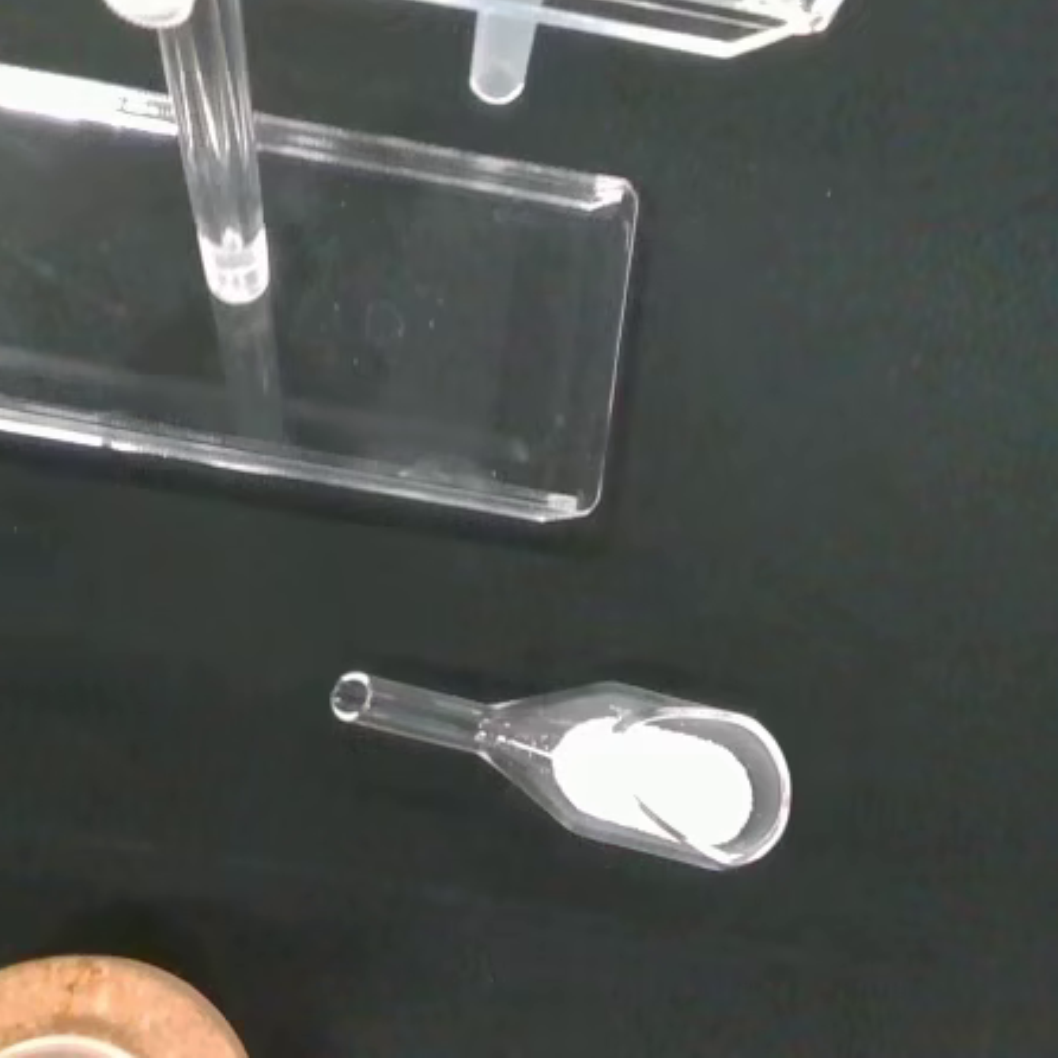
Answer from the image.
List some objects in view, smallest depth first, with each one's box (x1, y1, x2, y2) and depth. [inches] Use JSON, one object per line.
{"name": "clear glass scoop", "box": [332, 671, 790, 871], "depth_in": 13.0}
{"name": "white powder", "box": [550, 719, 754, 847], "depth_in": 13.1}

